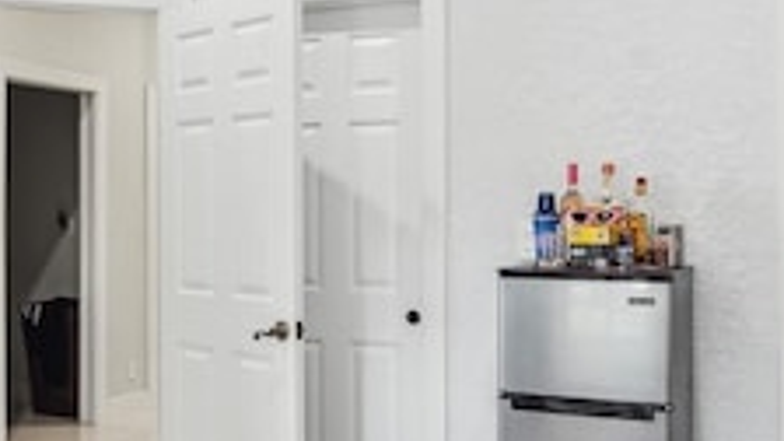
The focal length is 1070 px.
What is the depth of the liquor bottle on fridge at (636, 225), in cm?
297.1
